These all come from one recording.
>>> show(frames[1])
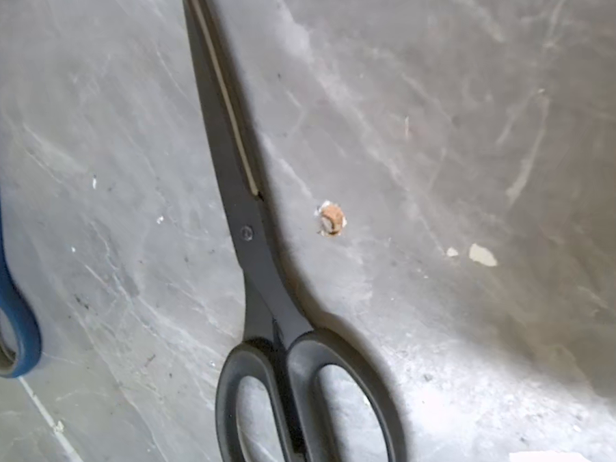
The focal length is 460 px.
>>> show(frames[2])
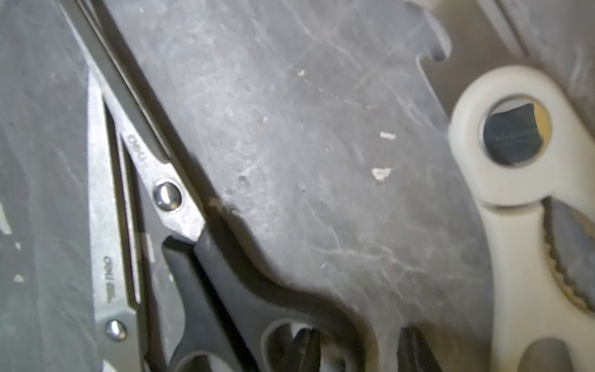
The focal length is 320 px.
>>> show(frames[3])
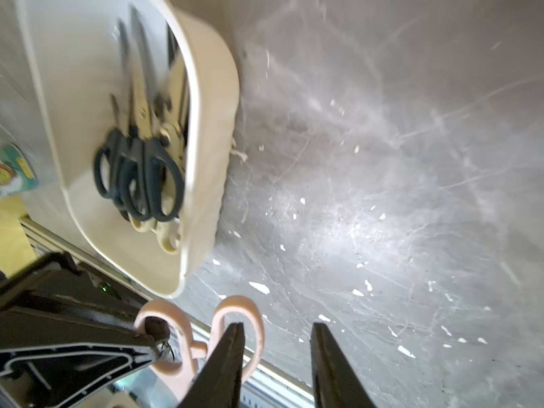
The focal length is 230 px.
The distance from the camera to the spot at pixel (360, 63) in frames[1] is 146 mm.
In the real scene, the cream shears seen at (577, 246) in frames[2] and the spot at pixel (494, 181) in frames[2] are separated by 32 mm, point to point.
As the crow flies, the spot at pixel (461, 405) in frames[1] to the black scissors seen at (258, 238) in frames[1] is 85 mm.
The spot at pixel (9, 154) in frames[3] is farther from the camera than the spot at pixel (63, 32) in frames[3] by 200 mm.
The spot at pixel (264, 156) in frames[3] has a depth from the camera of 203 mm.
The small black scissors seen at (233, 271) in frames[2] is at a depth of 103 mm.
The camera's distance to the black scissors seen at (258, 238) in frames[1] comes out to 164 mm.
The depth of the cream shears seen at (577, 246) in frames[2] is 76 mm.
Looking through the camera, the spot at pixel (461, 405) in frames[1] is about 138 mm away.
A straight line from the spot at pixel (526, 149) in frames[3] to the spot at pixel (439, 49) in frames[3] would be 74 mm long.
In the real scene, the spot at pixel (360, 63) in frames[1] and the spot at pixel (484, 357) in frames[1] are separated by 92 mm, point to point.
